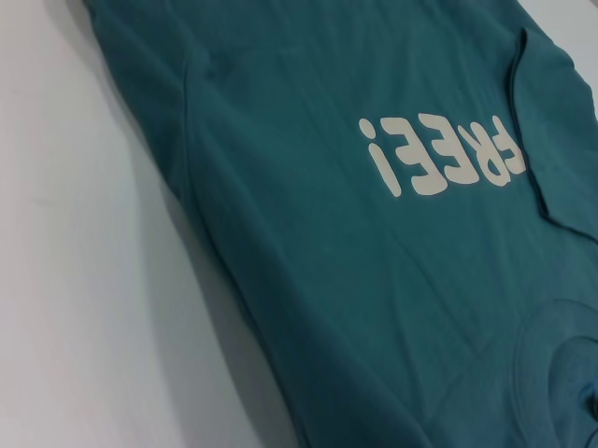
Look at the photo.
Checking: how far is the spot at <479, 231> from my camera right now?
Depth: 0.348 m.
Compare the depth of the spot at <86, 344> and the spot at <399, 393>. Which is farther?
Looks like the spot at <399, 393>.
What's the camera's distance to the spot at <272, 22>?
That's 0.327 m.
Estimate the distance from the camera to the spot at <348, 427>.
Somewhere near 0.208 m.
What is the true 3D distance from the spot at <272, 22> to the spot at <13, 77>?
That's roughly 0.156 m.
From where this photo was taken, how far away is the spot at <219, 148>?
0.239 m, roughly.
